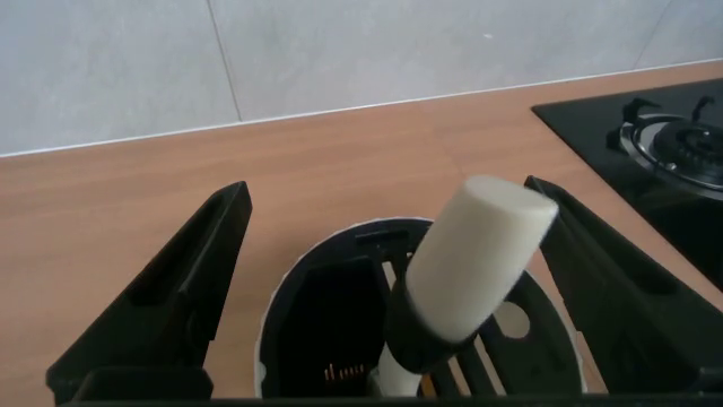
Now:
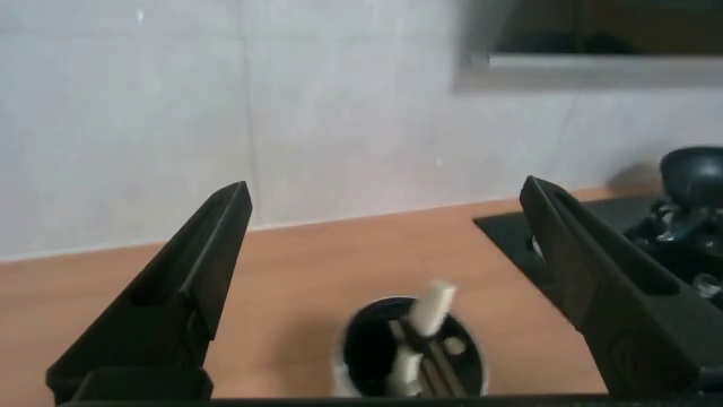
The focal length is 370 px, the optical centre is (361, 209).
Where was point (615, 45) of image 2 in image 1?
out of view
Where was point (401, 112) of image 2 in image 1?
out of view
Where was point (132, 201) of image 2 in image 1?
[56, 88]
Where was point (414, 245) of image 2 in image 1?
[447, 143]
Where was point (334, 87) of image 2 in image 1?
out of view
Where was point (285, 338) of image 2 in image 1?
[252, 268]
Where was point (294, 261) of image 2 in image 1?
[280, 165]
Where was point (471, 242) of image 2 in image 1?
[529, 137]
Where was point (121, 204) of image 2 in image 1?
[42, 91]
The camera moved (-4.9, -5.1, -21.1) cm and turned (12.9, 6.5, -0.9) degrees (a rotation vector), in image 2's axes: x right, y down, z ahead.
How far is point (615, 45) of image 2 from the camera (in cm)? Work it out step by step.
Same point in image 1: out of view, so can't triangulate
Depth by eye ≈ 79.3 cm
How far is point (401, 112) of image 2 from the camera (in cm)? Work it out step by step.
Same point in image 1: out of view, so can't triangulate
Depth by eye ≈ 78.5 cm
